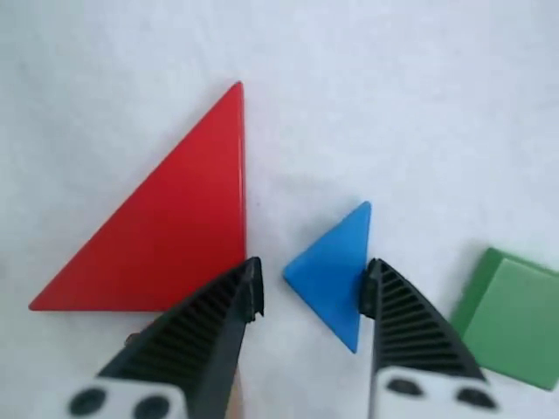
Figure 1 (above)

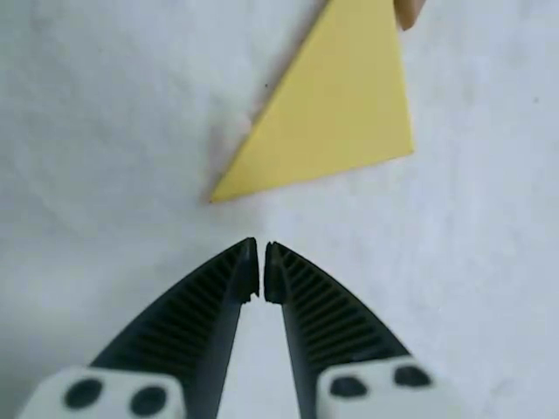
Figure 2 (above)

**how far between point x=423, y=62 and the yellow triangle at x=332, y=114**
4 cm.

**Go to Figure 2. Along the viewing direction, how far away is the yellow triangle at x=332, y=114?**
14 cm.

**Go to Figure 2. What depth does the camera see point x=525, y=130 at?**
15 cm.

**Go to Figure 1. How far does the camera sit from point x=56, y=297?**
14 cm.

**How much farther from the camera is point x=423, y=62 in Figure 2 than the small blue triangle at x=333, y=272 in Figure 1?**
2 cm.

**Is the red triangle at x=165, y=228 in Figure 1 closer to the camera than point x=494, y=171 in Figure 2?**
Yes.

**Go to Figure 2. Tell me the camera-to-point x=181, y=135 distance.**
14 cm.

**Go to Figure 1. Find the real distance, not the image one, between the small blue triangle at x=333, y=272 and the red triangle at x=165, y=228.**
6 cm.

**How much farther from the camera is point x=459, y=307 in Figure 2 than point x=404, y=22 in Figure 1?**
5 cm.

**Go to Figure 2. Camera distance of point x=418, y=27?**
14 cm.

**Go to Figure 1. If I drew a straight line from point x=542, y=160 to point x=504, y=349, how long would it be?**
6 cm.

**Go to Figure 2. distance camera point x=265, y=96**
14 cm.

